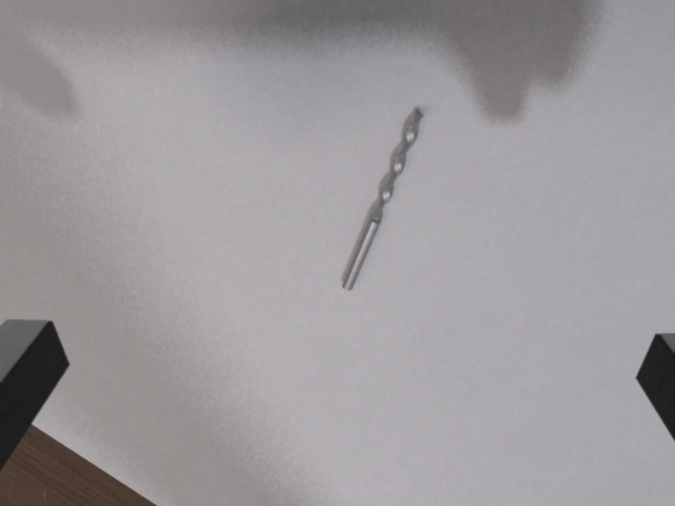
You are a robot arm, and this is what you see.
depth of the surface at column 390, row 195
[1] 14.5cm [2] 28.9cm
1
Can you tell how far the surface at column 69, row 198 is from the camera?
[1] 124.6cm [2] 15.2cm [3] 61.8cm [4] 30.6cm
2
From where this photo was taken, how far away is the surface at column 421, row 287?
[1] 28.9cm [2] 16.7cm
2
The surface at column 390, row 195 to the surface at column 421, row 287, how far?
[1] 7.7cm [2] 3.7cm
2
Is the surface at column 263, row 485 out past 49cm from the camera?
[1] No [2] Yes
1
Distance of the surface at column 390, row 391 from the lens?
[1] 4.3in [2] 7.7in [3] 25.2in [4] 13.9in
2
